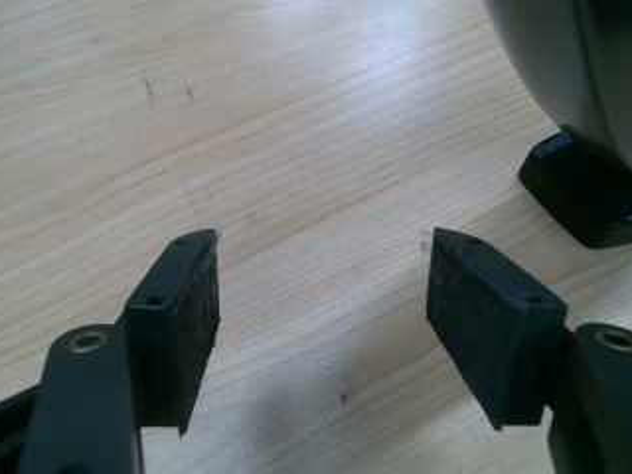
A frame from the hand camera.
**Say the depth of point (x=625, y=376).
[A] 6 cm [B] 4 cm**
[A]

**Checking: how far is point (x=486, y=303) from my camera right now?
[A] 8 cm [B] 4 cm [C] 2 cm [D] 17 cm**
[A]

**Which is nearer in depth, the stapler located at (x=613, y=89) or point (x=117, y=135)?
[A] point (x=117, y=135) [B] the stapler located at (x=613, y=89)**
[B]

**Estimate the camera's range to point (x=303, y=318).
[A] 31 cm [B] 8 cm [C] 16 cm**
[C]

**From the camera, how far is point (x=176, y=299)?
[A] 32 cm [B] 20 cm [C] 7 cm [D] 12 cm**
[C]

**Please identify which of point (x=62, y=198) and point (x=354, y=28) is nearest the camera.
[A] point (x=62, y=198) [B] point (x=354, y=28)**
[A]

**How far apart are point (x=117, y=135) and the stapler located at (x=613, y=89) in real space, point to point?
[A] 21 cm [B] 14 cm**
[A]

